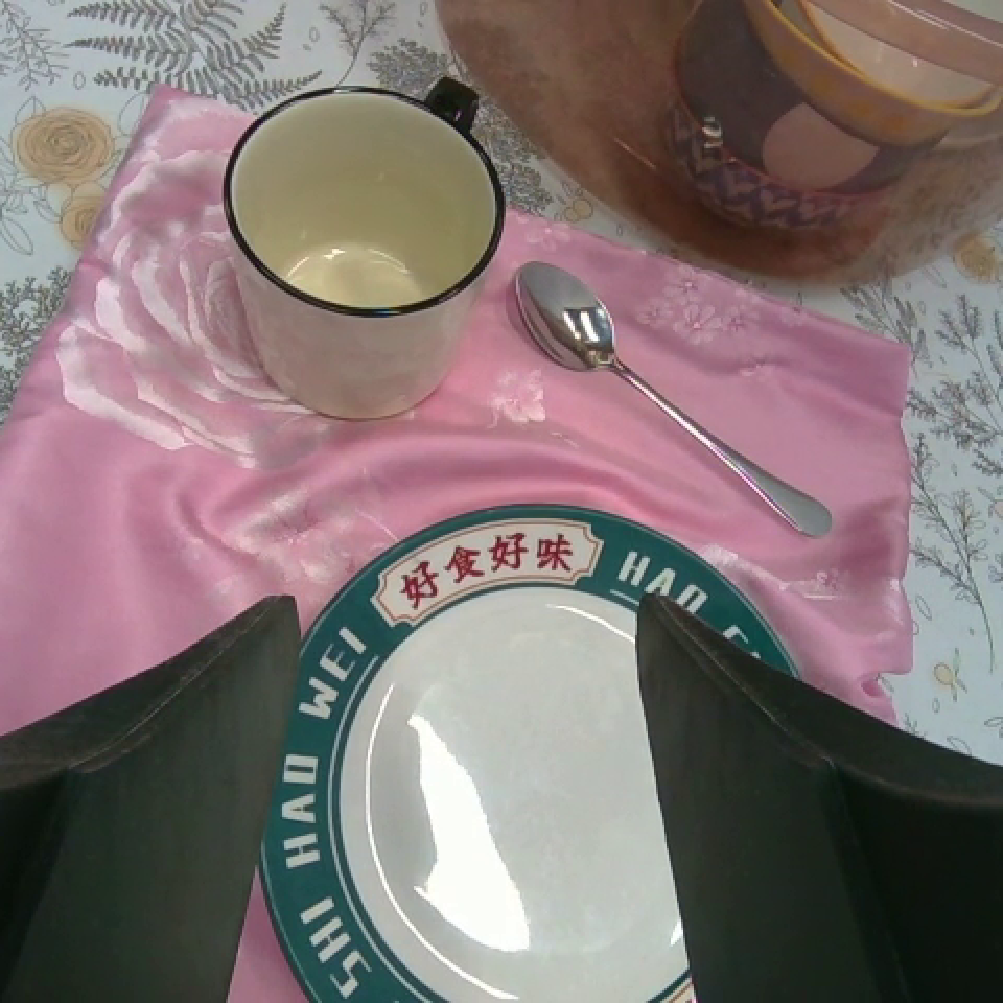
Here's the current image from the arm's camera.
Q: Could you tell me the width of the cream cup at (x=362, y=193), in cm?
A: ~8.3 centimeters.
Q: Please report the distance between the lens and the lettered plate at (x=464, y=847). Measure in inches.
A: ~10.9 inches.
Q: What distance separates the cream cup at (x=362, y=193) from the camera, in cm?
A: ~30.9 centimeters.
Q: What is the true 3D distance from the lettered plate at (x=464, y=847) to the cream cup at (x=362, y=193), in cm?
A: ~23.9 centimeters.
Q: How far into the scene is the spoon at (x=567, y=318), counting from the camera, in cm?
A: ~34.2 centimeters.
